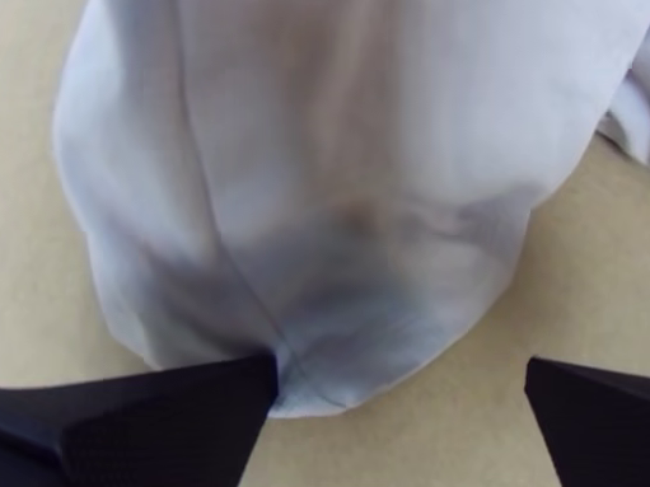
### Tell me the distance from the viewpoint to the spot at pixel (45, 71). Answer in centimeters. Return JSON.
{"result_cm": 16.1}

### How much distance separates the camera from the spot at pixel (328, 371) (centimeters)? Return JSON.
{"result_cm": 11.5}

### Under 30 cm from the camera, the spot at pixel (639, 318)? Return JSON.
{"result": true}

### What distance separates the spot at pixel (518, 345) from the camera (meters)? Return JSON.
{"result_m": 0.132}

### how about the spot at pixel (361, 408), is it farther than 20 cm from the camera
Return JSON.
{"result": false}

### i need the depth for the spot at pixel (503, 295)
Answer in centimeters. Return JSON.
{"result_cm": 13.9}

